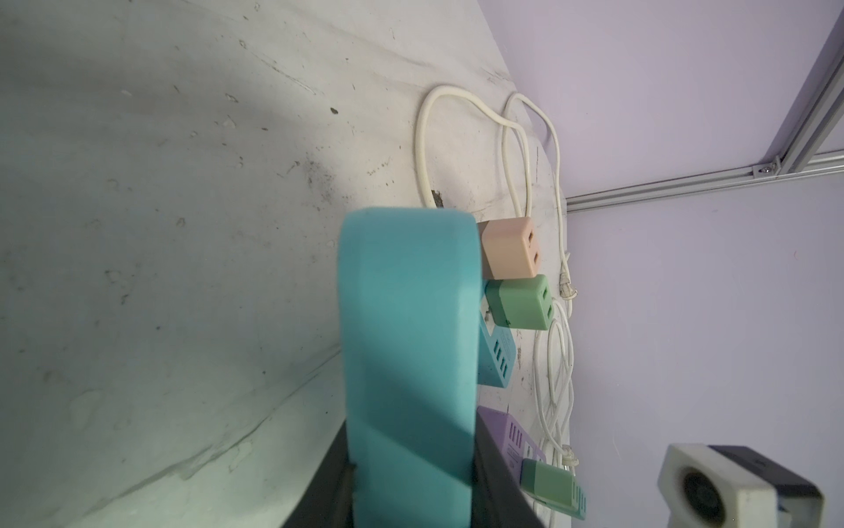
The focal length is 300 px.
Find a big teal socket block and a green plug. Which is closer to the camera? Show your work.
Big teal socket block: at (409, 254), depth ≈ 6.2 cm
Green plug: at (549, 482), depth ≈ 28.1 cm
Compare the depths: 6.2 < 28.1
Answer: big teal socket block
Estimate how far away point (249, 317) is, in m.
0.131
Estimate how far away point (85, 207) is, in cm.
9.4
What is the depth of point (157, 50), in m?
0.110
